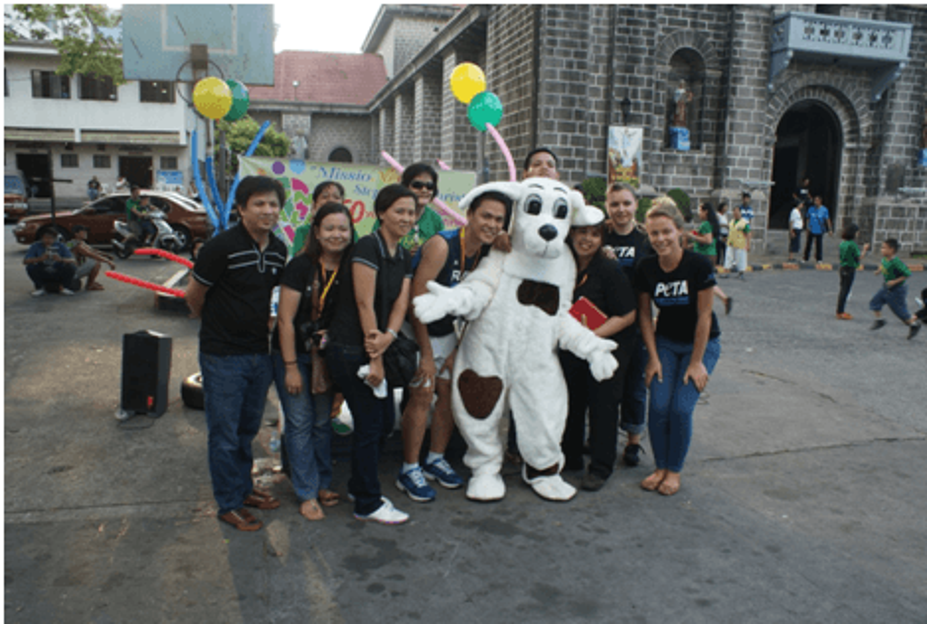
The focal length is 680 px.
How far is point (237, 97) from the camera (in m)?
5.609
